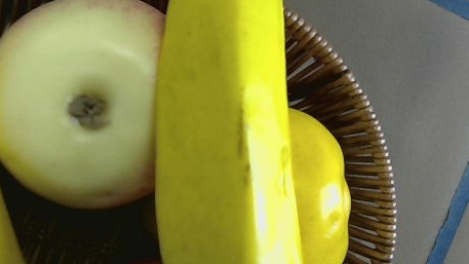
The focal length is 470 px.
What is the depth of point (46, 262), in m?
0.216
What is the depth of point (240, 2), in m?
0.151
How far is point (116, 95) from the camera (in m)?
0.157
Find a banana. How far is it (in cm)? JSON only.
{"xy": [226, 198], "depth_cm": 13.6}
